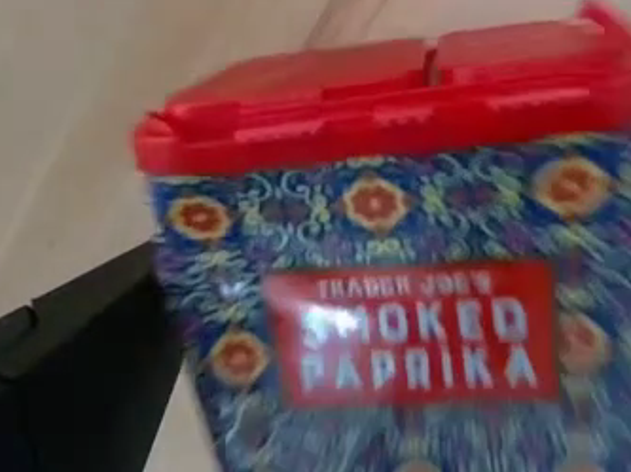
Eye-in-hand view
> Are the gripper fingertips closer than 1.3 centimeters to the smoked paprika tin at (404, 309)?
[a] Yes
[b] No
[b]
